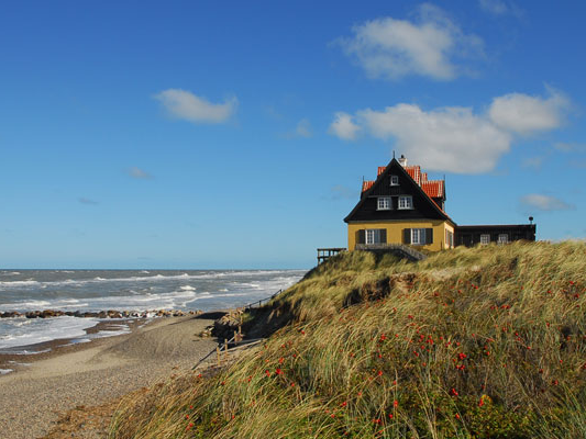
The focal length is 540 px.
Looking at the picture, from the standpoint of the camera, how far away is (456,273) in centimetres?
1534

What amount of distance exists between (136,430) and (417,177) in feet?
104

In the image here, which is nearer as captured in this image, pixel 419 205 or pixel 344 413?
pixel 344 413

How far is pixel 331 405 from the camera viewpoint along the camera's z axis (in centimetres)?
665

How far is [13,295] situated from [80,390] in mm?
53352

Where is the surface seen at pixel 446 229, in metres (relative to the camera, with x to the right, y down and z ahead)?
(9.66, 0.67, 35.13)

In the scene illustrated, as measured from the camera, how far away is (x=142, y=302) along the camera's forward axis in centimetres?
5337

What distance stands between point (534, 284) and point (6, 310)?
46202 mm

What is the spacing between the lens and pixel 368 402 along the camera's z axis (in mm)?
6719

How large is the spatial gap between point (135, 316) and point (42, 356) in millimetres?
17592

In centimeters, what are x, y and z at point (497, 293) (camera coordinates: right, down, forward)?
(399, 146, 1100)

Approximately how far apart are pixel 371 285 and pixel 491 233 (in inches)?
855

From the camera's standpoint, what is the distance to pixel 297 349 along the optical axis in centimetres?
799

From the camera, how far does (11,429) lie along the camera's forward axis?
38.9ft

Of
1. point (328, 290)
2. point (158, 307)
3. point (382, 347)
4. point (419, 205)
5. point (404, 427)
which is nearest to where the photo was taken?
point (404, 427)

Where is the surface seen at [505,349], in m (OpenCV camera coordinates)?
(3.02, 1.86, 8.02)

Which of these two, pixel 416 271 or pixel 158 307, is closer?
pixel 416 271

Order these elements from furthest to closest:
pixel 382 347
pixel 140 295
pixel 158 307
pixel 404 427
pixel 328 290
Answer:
pixel 140 295 > pixel 158 307 > pixel 328 290 > pixel 382 347 > pixel 404 427

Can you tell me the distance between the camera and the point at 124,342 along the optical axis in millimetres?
25422

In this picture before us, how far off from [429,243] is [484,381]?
88.7 ft

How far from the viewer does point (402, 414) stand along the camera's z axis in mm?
6354

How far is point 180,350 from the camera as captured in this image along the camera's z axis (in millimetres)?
22522

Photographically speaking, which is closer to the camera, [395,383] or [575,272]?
[395,383]
